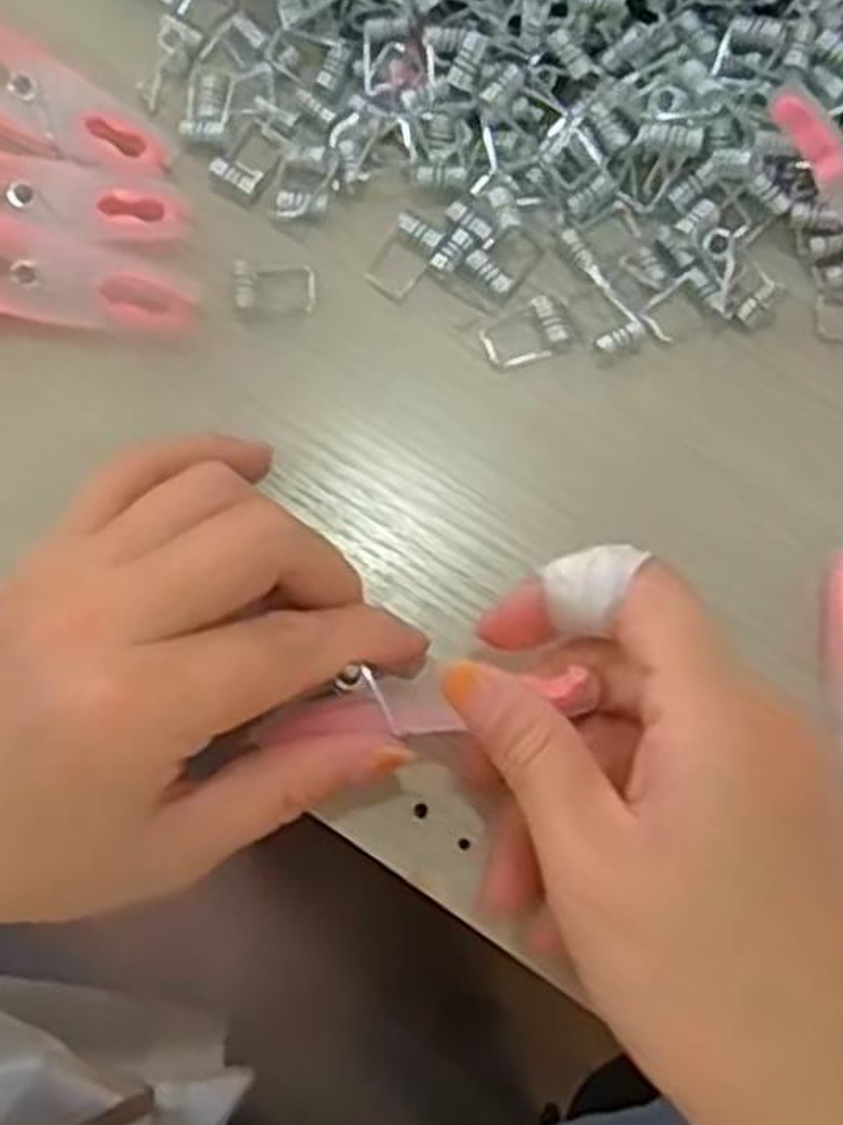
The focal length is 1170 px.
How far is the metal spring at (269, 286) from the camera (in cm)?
31.5
